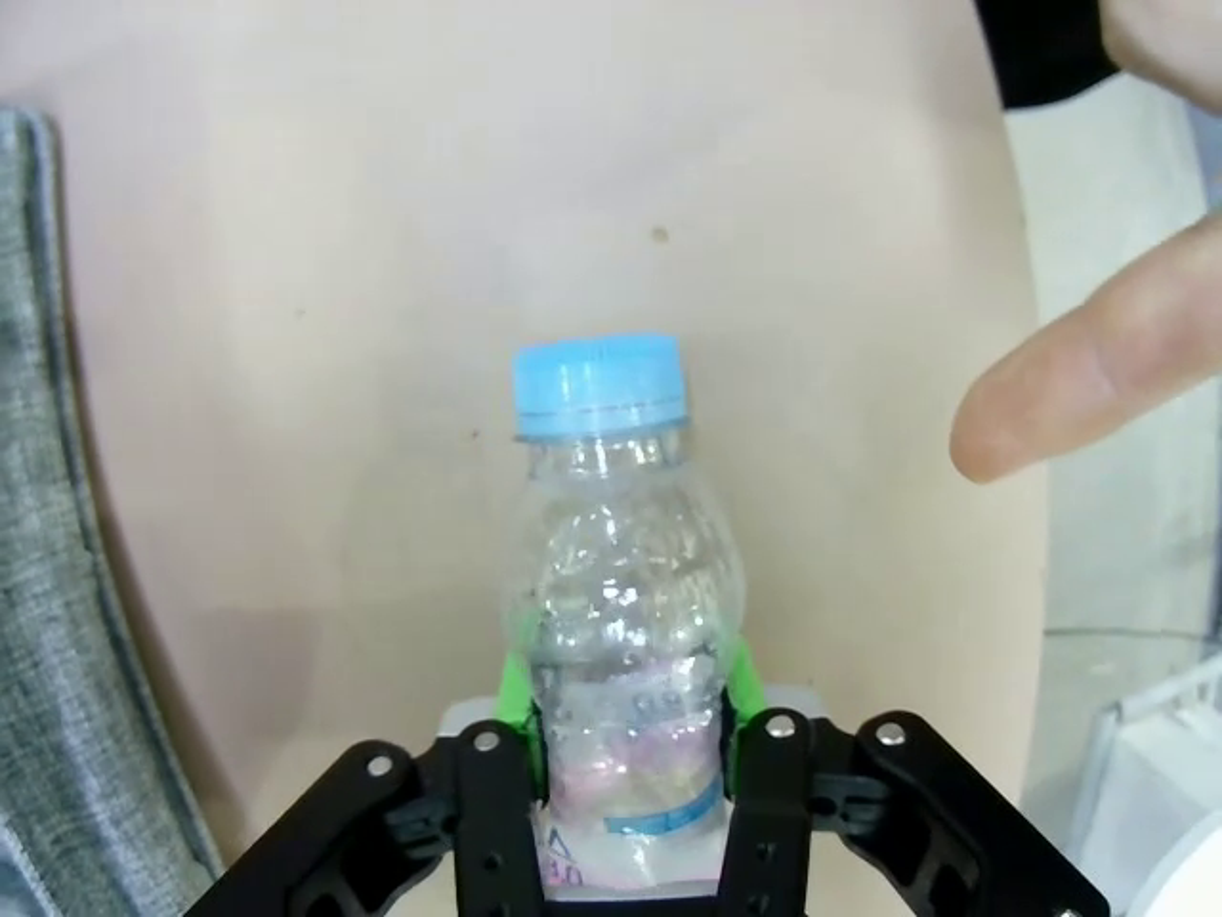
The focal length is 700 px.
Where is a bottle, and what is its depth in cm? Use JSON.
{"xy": [625, 591], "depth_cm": 10.8}
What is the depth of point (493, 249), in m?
0.150
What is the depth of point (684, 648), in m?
0.107
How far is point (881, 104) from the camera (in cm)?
14.3
